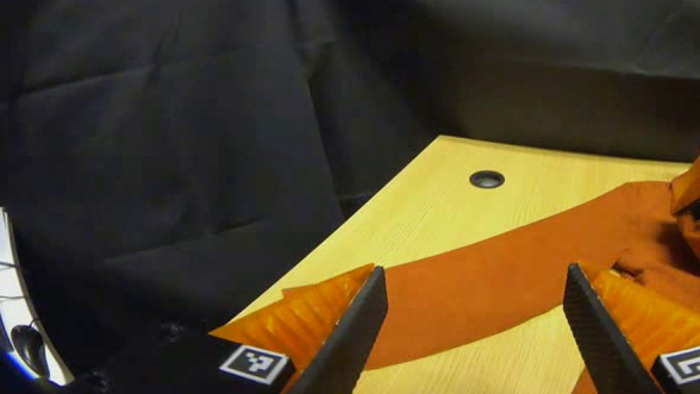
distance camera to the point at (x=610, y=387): 7.7cm
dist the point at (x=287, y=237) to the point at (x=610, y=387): 72.4cm
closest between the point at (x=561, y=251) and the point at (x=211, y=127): the point at (x=561, y=251)
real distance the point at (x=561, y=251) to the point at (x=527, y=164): 23.0cm
